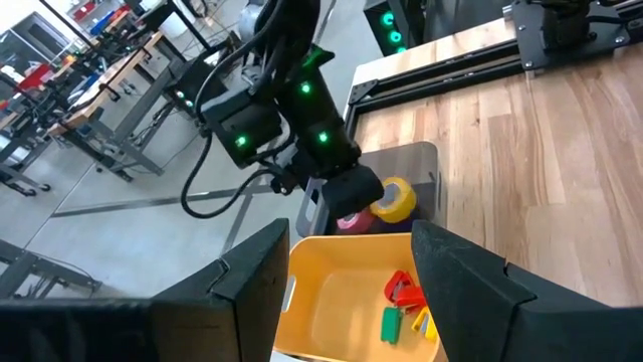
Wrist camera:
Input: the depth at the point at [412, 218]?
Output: about 445 mm
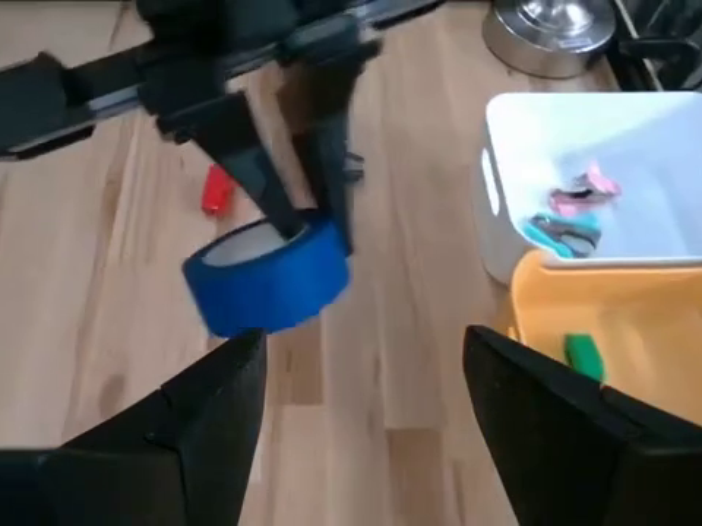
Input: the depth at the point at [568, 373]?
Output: about 82 mm
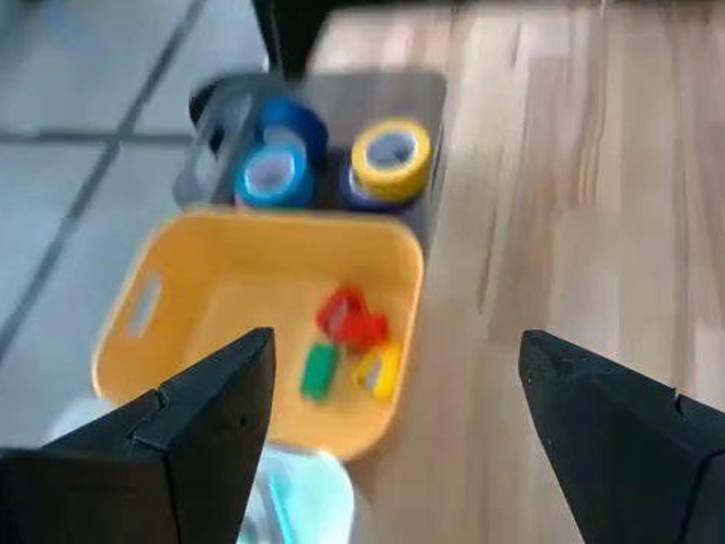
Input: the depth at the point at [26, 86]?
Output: about 2364 mm
